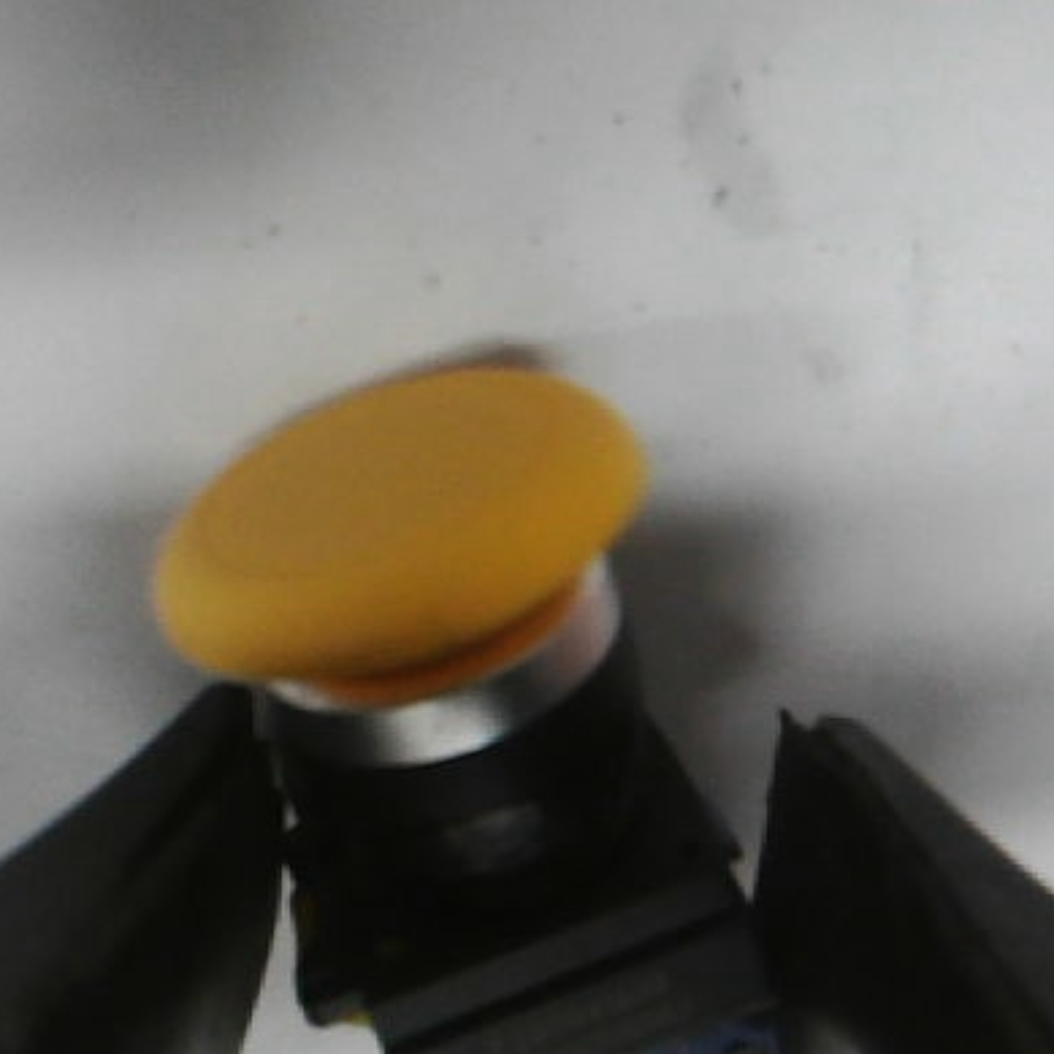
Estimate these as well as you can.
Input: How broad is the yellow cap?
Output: ~1.5 inches
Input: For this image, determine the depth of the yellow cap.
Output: ~3.9 inches
